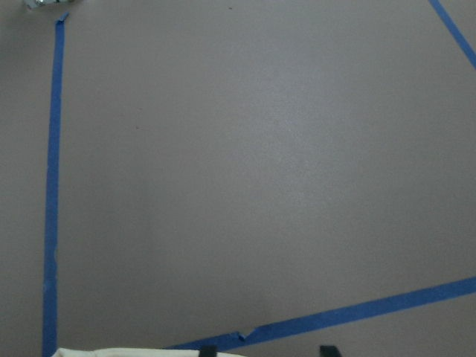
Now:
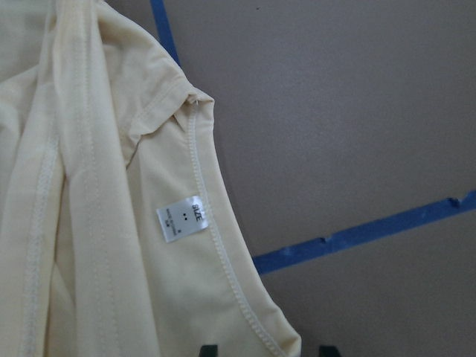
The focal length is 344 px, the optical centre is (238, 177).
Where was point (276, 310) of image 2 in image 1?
out of view
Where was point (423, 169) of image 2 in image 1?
[227, 300]
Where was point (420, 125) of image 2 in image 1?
[237, 258]
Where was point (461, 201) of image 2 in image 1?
[248, 334]
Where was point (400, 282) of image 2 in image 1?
out of view
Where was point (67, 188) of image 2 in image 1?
out of view
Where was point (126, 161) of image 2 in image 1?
out of view
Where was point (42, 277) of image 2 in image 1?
out of view
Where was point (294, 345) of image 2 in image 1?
out of view
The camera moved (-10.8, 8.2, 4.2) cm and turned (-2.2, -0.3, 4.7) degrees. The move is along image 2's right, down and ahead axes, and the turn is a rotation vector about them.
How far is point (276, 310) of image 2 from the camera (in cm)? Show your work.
In image 1: out of view, so can't triangulate
Depth by eye ~ 16.3 cm
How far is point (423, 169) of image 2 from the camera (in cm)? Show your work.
In image 1: (227, 300)
Lens distortion: small
Corrected for the turn = (227, 300) rotated by (2.2, 0.3, -4.7) degrees = (238, 286)
Parallax in x = 238 - 423 = -185 px
Pixels from centre = 238 - 238 = 0 px
Depth = (focal length * move right - pixels from centre * move ahead) / parallax = (344 * (-10.8) - 0 * 4.2) / (-185) = (-3715.2 - 0) / (-185) = -3715.2 / (-185) = 20.1 cm
